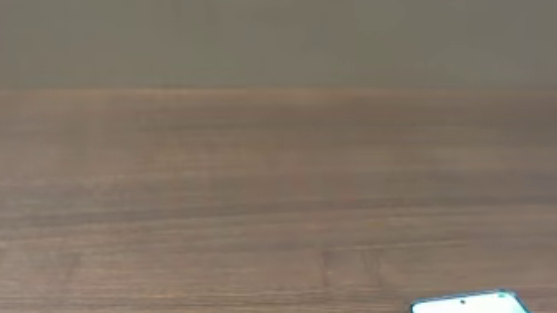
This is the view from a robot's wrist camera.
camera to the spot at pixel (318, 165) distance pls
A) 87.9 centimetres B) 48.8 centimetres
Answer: B
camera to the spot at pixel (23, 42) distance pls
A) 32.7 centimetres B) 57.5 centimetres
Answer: B
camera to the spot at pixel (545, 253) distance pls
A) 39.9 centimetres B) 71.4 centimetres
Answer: A
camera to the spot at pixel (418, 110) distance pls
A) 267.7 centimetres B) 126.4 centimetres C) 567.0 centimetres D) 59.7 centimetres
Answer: D
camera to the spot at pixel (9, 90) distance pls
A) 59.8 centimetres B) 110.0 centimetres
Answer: A
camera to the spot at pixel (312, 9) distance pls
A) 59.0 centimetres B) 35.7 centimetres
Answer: A
